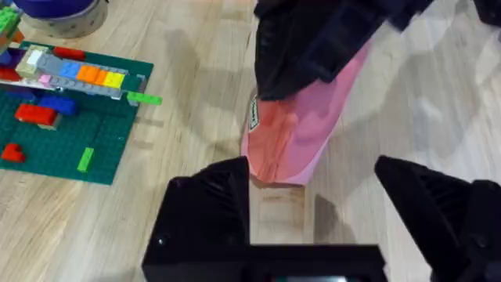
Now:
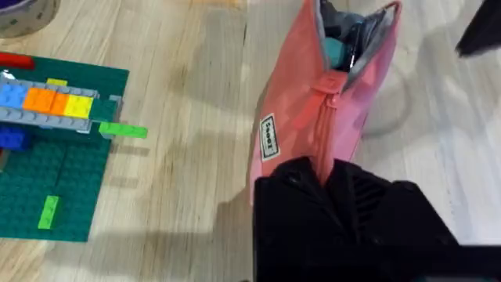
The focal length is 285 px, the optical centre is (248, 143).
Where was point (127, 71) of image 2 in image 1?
[152, 64]
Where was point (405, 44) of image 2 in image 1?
[390, 51]
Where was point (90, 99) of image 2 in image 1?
[122, 75]
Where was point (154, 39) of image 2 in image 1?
[175, 42]
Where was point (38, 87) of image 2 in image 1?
[88, 65]
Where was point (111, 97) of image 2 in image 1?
[137, 75]
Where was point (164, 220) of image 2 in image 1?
[171, 175]
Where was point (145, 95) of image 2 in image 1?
[164, 83]
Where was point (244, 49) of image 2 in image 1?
[247, 52]
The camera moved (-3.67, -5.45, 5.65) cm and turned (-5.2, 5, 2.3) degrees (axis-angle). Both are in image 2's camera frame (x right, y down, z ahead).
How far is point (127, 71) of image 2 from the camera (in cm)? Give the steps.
Match in image 1: (152, 64)
Lens distortion: small
Without the rotation = (152, 64) rotated by (5.2, -5, -2.3) degrees = (116, 37)
Shift in y = 37 - 71 = -34 px
Pixels from centre = 37 - 143 = -106 px
Depth = (focal length · move down - pixels from centre · move ahead) / shift = (285 · (-5.45) - (-106) · 5.65) / (-34) = (-1553.25 - (-598.9)) / (-34) = -954.35 / (-34) = 28.1 cm
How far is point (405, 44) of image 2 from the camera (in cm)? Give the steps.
Match in image 1: (390, 51)
Lens distortion: small
Without the rotation = (390, 51) rotated by (5.2, -5, -2.3) degrees = (360, 20)
Shift in x = 360 - 405 = -45 px
Pixels from centre = 360 - 248 = 112 px
Depth = (focal length · move right - pixels from centre · move ahead) / shift = (285 · (-3.67) - 112 · 5.65) / (-45) = (-1045.95 - 632.8) / (-45) = -1678.75 / (-45) = 37.3 cm
